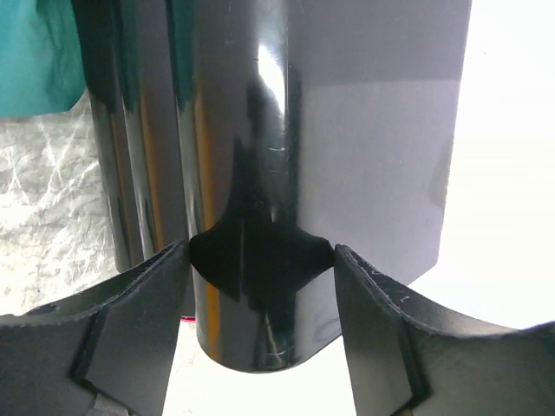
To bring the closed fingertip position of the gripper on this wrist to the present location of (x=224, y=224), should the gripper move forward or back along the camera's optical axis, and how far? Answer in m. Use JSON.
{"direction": "back", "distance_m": 0.027}

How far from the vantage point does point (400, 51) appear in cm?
15.6

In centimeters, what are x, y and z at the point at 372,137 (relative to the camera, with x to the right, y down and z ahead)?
(4.4, -3.3, 15.4)

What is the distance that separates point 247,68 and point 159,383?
0.105 metres

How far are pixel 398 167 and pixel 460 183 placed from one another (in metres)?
0.258

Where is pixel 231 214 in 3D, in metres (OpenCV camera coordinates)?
(-0.016, 0.002, 0.121)

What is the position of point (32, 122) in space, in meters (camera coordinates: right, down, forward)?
(-0.155, -0.056, 0.214)

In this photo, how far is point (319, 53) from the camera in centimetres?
11.9

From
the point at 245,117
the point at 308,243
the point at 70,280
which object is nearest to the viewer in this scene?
the point at 245,117

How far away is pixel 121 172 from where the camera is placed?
203 millimetres

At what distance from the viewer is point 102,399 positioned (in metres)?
0.077

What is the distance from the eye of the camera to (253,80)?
10.7 centimetres

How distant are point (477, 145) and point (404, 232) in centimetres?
25.6

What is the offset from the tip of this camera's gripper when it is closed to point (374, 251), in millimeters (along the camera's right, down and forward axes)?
(57, 4, 28)

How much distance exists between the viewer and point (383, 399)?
3.18 inches

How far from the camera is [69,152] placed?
0.759 ft

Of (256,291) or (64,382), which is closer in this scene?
(64,382)

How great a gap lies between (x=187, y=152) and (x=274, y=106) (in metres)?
0.036

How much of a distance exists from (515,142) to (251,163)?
366mm

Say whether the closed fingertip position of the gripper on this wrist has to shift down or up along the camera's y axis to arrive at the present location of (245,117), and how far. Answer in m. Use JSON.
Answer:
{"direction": "up", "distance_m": 0.048}

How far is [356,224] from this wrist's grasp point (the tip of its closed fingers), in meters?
0.046

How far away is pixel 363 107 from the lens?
0.145 m

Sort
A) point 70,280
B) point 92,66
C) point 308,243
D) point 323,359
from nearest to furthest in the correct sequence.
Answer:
point 308,243
point 92,66
point 70,280
point 323,359

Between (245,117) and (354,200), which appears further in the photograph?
(354,200)

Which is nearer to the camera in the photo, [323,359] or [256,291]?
[256,291]

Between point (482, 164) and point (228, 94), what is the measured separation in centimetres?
36.4

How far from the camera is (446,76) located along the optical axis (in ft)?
0.639
